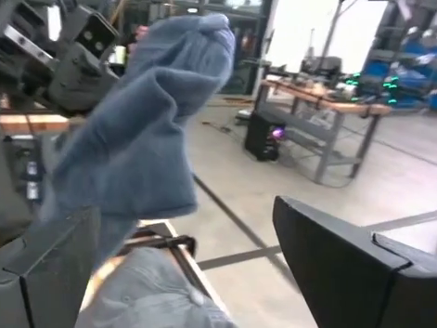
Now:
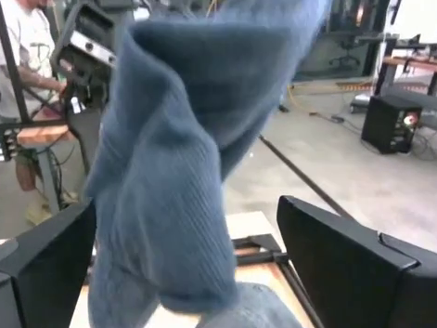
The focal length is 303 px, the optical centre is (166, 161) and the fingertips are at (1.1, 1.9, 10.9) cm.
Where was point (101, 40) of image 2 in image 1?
[30, 35]
